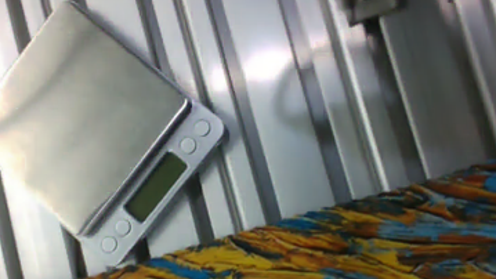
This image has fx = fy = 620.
To fit around the silver pocket scale, the fingers should spread 0.123 meters.
The distance from the camera to the silver pocket scale is 0.354 meters.
